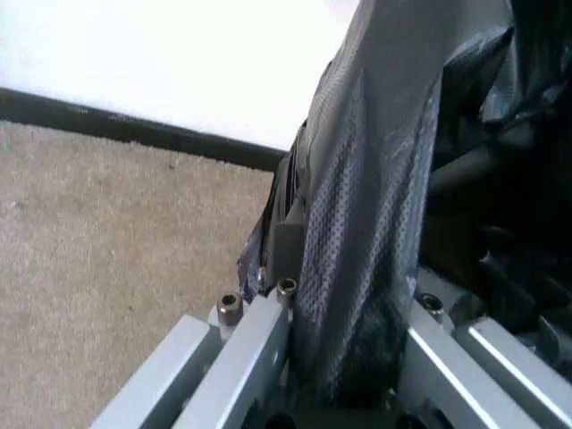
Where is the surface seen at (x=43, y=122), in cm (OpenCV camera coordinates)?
(-43.1, -12.7, 50.5)

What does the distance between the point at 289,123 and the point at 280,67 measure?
10.0 centimetres

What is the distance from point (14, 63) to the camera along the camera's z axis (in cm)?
44.0

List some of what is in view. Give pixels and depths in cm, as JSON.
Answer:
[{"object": "dark baseboard strip", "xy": [134, 133], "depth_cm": 54.2}]

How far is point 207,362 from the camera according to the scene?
77 mm

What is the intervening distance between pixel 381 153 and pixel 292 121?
494 mm

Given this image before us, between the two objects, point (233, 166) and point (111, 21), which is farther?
point (233, 166)

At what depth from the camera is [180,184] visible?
0.559 m

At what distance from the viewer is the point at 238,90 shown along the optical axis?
0.499m

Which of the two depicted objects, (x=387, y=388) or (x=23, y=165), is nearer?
(x=387, y=388)

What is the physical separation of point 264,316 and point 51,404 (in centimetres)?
45.3

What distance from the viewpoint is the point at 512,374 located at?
0.067 m

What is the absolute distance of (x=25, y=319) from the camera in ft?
1.315

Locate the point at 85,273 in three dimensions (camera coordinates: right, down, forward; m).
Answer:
(-0.314, 0.065, 0.447)

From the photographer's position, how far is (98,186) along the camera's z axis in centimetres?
50.5

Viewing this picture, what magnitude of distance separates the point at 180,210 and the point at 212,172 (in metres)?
0.091

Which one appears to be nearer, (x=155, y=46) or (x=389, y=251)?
(x=389, y=251)

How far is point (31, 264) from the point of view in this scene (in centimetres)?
42.8
